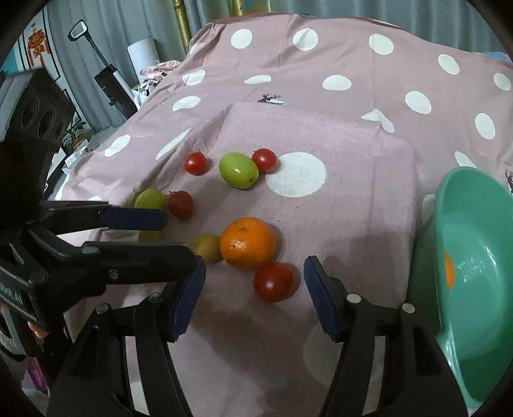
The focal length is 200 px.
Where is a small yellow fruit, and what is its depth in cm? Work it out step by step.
Location: (206, 247)
Opposite edges: (204, 234), (206, 262)
Size in the image = √((206 − 204)² + (262 − 234)²) = 28 px
Actual size ≈ 2.4 cm
Depth = focal length × actual size / size in the image = 200 × 2.4 / 28 = 17.1 cm
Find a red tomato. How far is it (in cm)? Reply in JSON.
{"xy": [274, 282], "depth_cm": 12.8}
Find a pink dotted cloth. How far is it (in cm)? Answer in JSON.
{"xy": [352, 179], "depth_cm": 19.3}
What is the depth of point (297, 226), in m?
0.176
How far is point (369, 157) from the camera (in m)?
0.205
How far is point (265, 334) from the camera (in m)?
0.122
